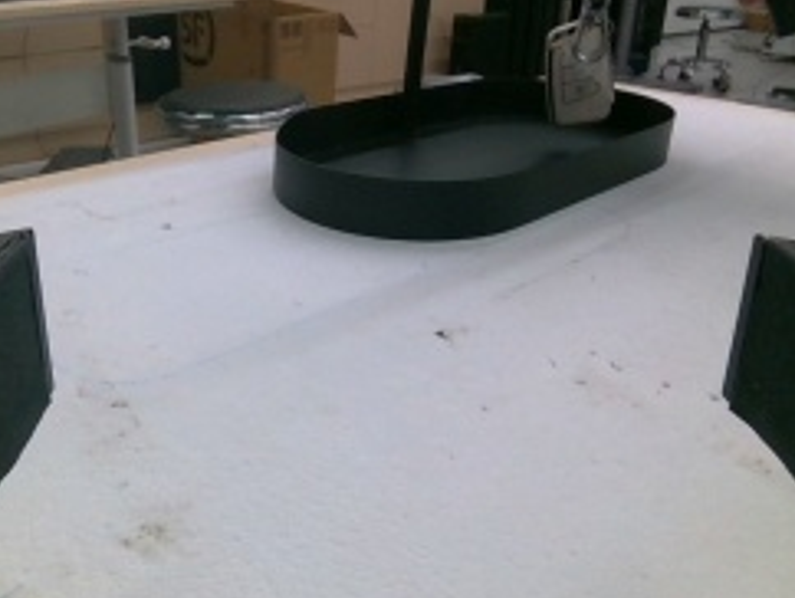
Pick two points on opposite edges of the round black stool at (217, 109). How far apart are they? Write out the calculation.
Real size: about 27.7 cm
Edges: (162, 113), (303, 104)
Size in pixels = sqrt((303 - 162)^2 + (113 - 104)^2) = 141 px
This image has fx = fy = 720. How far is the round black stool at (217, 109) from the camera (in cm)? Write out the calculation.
Depth = focal length * real size / size in pixels = 720 * 27.7 / 141 = 141.4 cm
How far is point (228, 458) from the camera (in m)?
0.20
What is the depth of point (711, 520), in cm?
17.9
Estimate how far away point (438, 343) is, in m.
0.26
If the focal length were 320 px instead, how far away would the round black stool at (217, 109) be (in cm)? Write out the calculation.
Depth = focal length * real size / size in pixels = 320 * 27.7 / 141 = 62.9 cm
